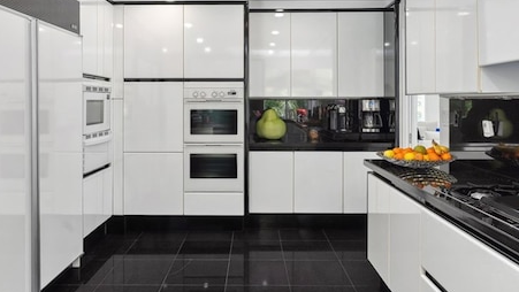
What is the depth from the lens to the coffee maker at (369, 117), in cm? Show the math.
Opposite edges: (368, 98), (372, 132)
Real size parallel to the image plane ≈ 38.7 cm
Size in the image = sqrt((372 - 368)^2 + (132 - 98)^2) = 34 px
Focal length ≈ 390 px
Distance from the camera = focal length * real size / size in the image = 390 * 38.7 / 34 = 443.9 cm
